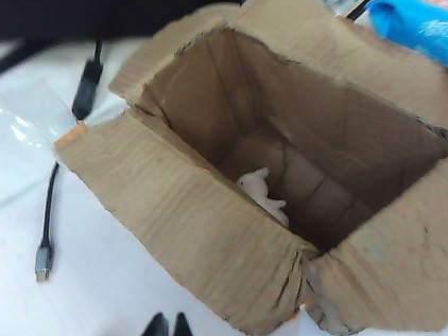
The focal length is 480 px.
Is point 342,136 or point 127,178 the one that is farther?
point 342,136

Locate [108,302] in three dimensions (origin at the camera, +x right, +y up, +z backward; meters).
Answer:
(-0.091, -0.105, -0.389)

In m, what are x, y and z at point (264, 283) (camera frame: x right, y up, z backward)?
(0.021, -0.061, -0.260)

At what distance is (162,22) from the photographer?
1.684 feet

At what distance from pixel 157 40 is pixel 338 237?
0.706ft

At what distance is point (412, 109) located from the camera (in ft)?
0.91

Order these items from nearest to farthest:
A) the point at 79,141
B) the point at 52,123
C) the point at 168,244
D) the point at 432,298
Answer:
the point at 432,298, the point at 168,244, the point at 79,141, the point at 52,123

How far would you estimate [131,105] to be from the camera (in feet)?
1.16

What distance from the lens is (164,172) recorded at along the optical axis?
30.7 centimetres

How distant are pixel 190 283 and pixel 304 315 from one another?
5.49 inches

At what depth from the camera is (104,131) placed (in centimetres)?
34.2

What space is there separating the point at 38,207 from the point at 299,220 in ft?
0.78

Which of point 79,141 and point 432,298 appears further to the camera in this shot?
point 79,141

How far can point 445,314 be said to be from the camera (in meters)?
0.23

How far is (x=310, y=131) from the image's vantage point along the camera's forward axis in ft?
1.23

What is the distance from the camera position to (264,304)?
0.25 m

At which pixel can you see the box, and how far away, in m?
(297, 187), 0.425 m

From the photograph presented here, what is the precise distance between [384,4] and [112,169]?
0.787 ft
